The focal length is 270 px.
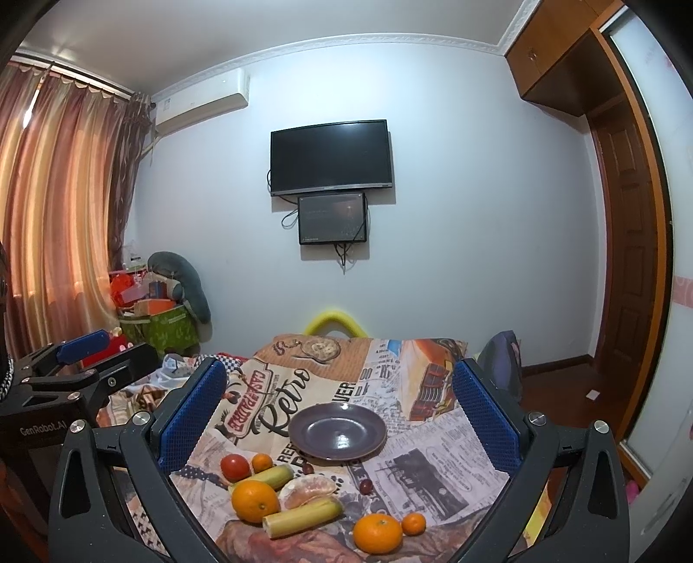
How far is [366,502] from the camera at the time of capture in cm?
31.0

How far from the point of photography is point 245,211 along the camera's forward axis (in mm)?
1643

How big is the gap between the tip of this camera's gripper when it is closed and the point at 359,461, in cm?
39.1

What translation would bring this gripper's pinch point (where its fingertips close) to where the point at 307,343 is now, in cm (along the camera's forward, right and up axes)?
(75.2, -10.4, -15.2)

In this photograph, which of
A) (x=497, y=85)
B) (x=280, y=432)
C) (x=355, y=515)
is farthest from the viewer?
(x=497, y=85)

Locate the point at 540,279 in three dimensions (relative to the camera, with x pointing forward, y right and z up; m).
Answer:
(1.451, 1.377, 0.051)

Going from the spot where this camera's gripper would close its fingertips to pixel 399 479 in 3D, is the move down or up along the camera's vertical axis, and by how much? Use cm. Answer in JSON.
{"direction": "down", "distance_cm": 28.7}

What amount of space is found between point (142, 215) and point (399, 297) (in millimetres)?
2130

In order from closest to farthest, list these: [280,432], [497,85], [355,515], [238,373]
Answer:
1. [355,515]
2. [280,432]
3. [238,373]
4. [497,85]

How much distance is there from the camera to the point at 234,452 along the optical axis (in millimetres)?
420

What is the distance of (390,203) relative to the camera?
4.993 ft

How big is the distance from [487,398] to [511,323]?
1.829 metres

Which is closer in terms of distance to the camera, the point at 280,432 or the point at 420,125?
the point at 280,432

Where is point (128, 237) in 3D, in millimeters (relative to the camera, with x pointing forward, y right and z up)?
(1767, -1811, 427)

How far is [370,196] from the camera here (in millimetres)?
1532

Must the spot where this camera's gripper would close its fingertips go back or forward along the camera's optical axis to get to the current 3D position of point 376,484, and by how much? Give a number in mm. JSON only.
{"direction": "forward", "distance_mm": 220}

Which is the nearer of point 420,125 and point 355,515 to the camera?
point 355,515

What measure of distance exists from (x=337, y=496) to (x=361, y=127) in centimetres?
168.4

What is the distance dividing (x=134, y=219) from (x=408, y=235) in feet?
7.230

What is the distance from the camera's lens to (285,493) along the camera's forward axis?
30.8 cm

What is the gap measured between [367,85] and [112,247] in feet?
7.266

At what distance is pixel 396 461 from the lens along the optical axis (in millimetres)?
405

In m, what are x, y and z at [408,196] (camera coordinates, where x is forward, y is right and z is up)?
(1.502, 0.419, 0.538)

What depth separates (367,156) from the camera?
1.433 meters

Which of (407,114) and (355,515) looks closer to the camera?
(355,515)

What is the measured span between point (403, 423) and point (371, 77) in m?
1.922

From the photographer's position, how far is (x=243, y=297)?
172.3 cm
